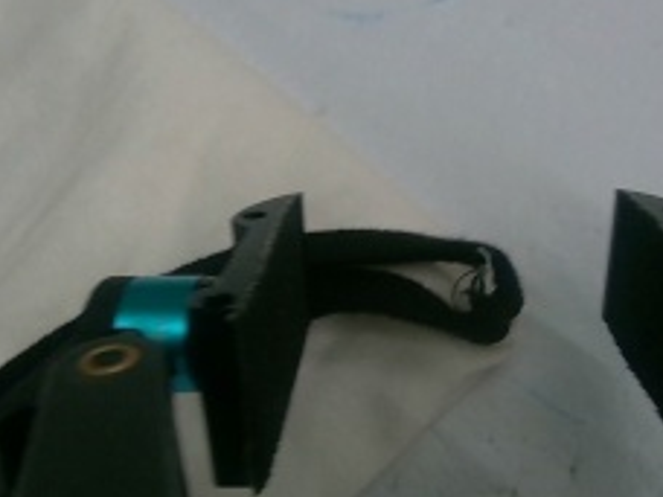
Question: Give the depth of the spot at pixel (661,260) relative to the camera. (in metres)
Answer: around 0.08m

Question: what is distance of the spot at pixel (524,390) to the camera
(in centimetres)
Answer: around 10cm

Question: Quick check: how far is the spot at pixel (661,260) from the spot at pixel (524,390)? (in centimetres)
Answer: around 4cm

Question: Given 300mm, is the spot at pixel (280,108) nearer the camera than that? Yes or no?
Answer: yes

